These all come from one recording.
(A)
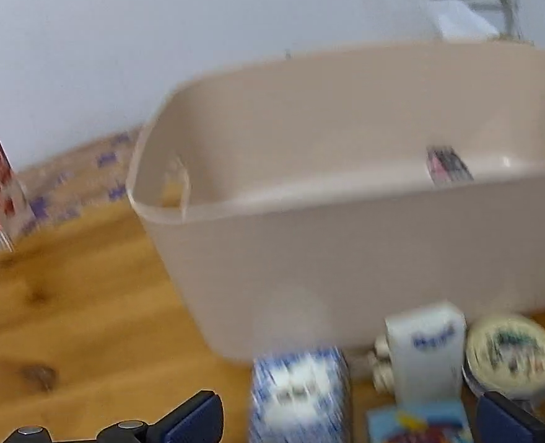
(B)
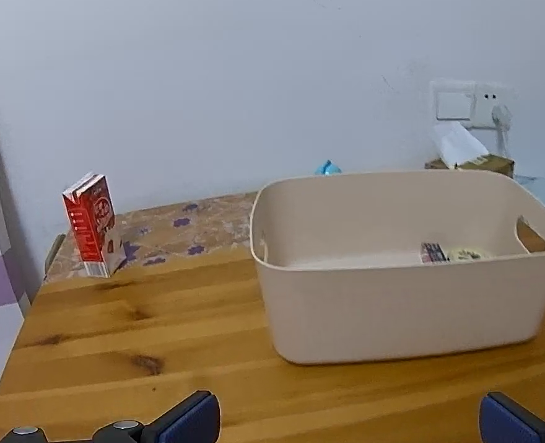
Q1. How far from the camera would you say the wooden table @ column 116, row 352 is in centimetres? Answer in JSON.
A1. {"estimate_cm": 47.4}

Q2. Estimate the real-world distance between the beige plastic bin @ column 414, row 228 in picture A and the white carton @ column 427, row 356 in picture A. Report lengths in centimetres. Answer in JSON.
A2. {"estimate_cm": 5.7}

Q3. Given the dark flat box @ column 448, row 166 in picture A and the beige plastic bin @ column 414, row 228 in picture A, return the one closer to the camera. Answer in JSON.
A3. {"estimate": "beige plastic bin"}

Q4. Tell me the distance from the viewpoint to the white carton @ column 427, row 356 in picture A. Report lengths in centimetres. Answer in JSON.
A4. {"estimate_cm": 18.8}

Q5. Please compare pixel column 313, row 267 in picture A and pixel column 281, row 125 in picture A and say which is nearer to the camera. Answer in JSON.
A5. {"estimate": "pixel column 313, row 267 in picture A"}

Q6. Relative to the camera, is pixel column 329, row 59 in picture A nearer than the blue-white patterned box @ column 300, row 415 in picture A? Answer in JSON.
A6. {"estimate": false}

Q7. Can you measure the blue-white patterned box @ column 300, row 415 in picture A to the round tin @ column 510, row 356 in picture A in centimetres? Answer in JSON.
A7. {"estimate_cm": 11.3}

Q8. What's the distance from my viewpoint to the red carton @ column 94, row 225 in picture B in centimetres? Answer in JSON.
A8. {"estimate_cm": 58.2}

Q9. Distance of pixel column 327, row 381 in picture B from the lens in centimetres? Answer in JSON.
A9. {"estimate_cm": 40.4}

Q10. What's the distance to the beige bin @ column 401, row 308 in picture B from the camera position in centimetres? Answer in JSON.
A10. {"estimate_cm": 36.9}

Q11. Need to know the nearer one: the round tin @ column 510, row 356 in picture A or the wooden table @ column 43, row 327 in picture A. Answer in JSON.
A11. {"estimate": "round tin"}

